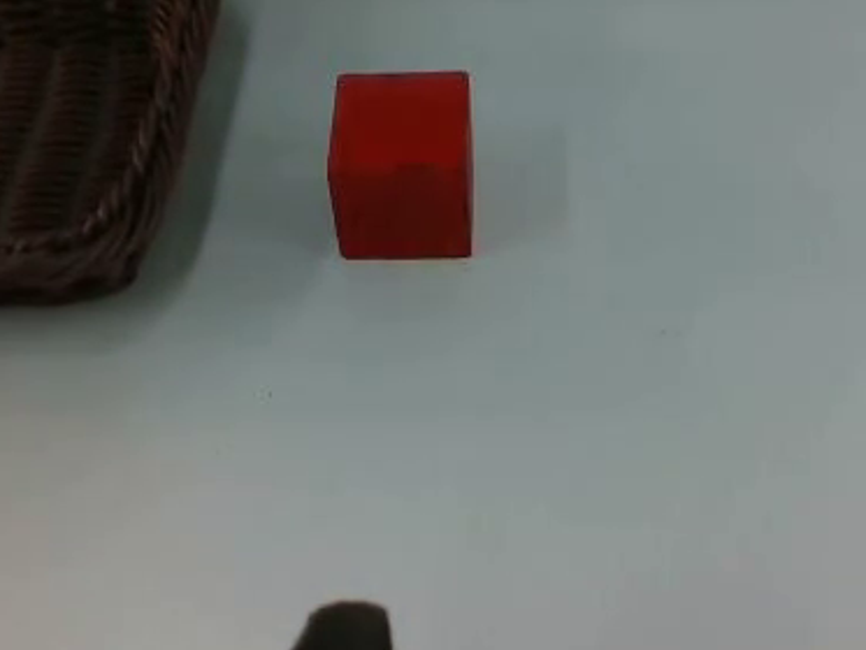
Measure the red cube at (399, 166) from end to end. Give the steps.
Actual size ≈ 6.6 cm
Edges: (397, 76), (402, 259)
Size in pixels = √((402 − 397)² + (259 − 76)²) = 183 px
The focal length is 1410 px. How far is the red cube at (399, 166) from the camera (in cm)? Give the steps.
Distance from the camera = focal length × actual size / size in pixels = 1410 × 6.6 / 183 = 50.9 cm
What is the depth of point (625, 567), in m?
0.434
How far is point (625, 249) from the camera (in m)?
0.519
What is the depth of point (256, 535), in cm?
44.7
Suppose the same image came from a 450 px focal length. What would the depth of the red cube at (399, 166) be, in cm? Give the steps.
Distance from the camera = focal length × actual size / size in pixels = 450 × 6.6 / 183 = 16.2 cm
